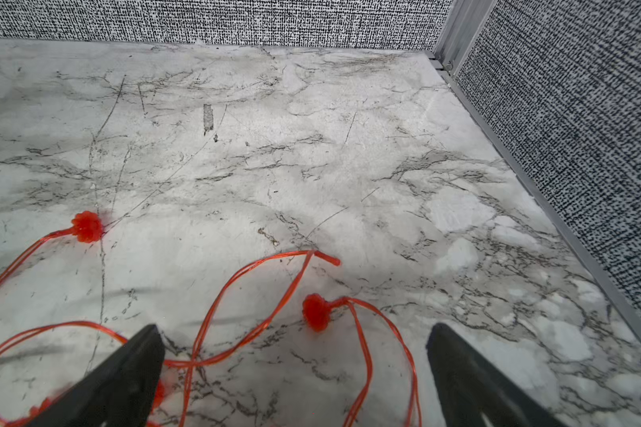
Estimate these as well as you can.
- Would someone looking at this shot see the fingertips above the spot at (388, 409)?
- Yes.
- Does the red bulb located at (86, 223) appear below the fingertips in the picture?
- No.
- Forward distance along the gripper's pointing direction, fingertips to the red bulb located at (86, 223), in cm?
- I'd say 8.8 cm.
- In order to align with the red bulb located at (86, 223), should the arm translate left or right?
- Left!
